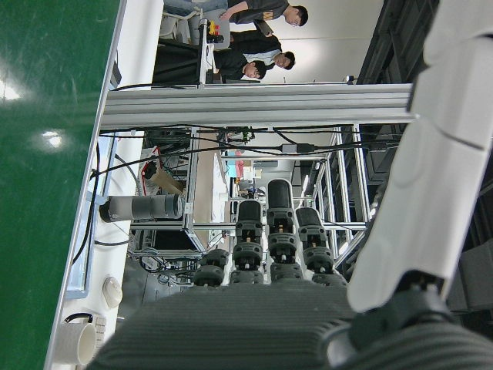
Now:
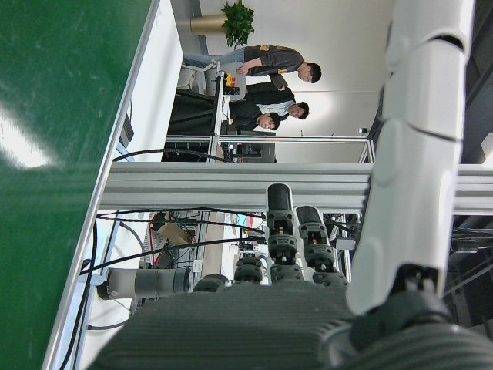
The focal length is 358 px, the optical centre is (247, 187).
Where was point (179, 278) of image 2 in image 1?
[169, 202]
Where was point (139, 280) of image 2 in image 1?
[135, 204]
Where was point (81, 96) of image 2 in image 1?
[86, 32]
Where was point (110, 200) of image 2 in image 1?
[110, 120]
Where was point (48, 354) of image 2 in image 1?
[81, 196]
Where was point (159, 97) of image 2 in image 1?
[142, 44]
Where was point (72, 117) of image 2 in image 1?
[82, 46]
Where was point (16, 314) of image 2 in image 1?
[63, 164]
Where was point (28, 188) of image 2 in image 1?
[62, 89]
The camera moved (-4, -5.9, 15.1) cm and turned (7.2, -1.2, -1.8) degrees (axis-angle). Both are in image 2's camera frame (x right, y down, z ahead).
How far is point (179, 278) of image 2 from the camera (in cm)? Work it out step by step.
In image 1: (169, 202)
Lens distortion: small
With the camera's turn undone = (169, 202) rotated by (-7.2, 1.2, 1.8) degrees = (175, 245)
Disparity in y = 245 - 278 = -33 px
Pixels from centre = 245 - 187 = 58 px
Depth = (focal length × move down - pixels from centre × move ahead) / disparity = (358 × (-5.9) - 58 × 15.1) / (-33) = (-2112.2 - 875.8) / (-33) = -2988 / (-33) = 90.5 cm
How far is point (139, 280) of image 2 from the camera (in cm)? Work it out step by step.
In image 1: (135, 204)
Lens distortion: small
With the camera's turn undone = (135, 204) rotated by (-7.2, 1.2, 1.8) degrees = (141, 246)
Disparity in y = 246 - 280 = -34 px
Pixels from centre = 246 - 187 = 59 px
Depth = (focal length × move down - pixels from centre × move ahead) / disparity = (358 × (-5.9) - 59 × 15.1) / (-34) = (-2112.2 - 890.9) / (-34) = -3003.1 / (-34) = 88.3 cm
